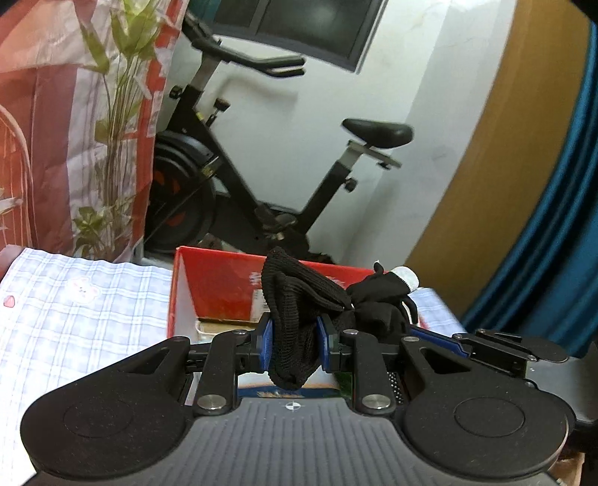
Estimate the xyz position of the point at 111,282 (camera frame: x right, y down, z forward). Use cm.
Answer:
(-28.4, 4.8, 36.9)

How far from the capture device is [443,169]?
77.5 cm

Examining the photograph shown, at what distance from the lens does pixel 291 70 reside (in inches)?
35.84

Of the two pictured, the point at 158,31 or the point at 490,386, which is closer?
the point at 490,386

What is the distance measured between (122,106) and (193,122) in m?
0.337

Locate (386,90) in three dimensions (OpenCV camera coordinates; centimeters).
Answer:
(39.9, -69.5, 100.9)

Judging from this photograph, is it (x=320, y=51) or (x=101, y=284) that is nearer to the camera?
(x=101, y=284)

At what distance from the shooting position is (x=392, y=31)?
85.2 cm

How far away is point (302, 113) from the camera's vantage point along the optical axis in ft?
3.541

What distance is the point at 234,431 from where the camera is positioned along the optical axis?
49mm

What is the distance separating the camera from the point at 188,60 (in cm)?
80.6

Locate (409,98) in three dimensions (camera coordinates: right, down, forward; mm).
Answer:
(505, -671, 1011)

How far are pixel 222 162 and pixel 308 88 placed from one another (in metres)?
0.492

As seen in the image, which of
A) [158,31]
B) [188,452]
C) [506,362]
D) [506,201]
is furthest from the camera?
[506,201]

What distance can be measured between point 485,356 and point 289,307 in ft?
0.513

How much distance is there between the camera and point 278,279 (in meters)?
0.144

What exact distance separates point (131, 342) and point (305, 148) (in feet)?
3.463

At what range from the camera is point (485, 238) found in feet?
2.225

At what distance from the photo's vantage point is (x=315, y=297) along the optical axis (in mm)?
147

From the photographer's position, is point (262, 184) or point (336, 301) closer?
point (336, 301)

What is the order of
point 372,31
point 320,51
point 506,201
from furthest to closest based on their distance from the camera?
point 320,51
point 372,31
point 506,201

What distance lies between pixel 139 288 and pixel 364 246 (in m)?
1.022

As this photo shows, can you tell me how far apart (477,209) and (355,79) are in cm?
74.9
